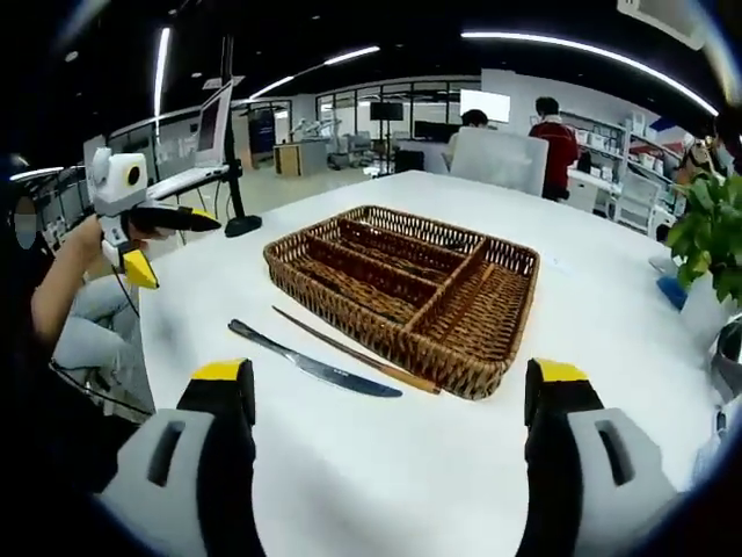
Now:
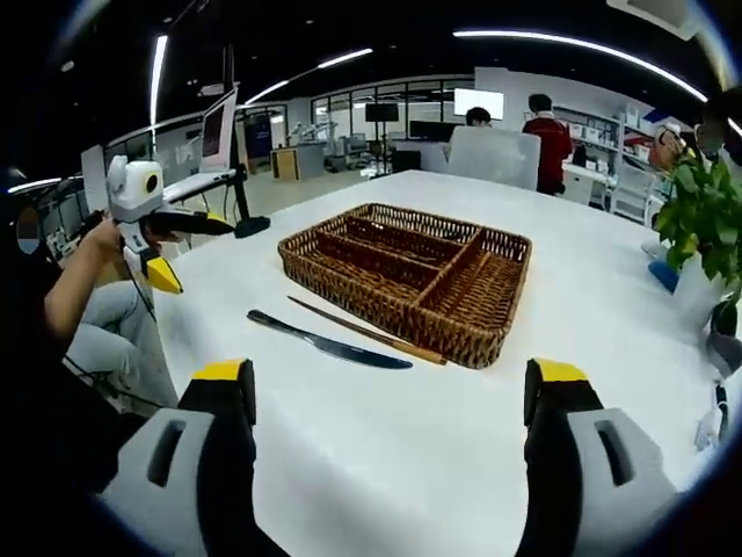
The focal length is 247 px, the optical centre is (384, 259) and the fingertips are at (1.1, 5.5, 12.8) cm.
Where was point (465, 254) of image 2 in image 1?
[467, 267]
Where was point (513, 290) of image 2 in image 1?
[518, 310]
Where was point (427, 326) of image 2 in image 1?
[419, 352]
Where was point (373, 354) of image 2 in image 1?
[359, 379]
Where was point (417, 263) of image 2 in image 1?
[413, 277]
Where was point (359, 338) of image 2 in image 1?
[345, 359]
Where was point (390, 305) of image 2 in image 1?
[379, 326]
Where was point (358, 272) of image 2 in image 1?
[349, 282]
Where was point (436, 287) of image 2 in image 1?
[433, 306]
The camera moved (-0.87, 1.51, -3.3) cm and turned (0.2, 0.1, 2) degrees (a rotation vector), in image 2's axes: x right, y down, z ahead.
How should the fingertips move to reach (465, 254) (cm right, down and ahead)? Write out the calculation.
Same point in image 1: (467, 267)
Lens distortion: small
Corrected for the turn = (467, 267) rotated by (-0.2, -0.1, -2) degrees = (467, 265)
Disparity in y = 265 − 254 = 11 px
Pixels from centre = 265 − 259 = 6 px
Depth = (focal length × move down − pixels from centre × move ahead) / disparity = (247 × 1.51 − 6 × (-3.3)) / 11 = (372.97 − (-19.8)) / 11 = 392.77 / 11 = 35.7 cm
Right of the camera ≈ 12.2 cm
Down from the camera ≈ -0.7 cm
From the fingertips = (right, down, depth) − fingertips = (12.2, -0.7, 35.7) − (1.1, 5.5, 12.8) = (11.1, -6.2, 22.9) cm
Is that point where the fingertips would close? no
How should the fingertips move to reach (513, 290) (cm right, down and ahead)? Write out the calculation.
Same point in image 1: (518, 310)
Lens distortion: too large to triangulate
Depth by eye ≈ 32.4 cm
Right of the camera ≈ 18.8 cm
Down from the camera ≈ 4.6 cm
From the fingertips = (right, down, depth) − fingertips = (18.8, 4.6, 32.4) − (1.1, 5.5, 12.8) = (17.7, -0.9, 19.6) cm
Is that point where the fingertips would close? no
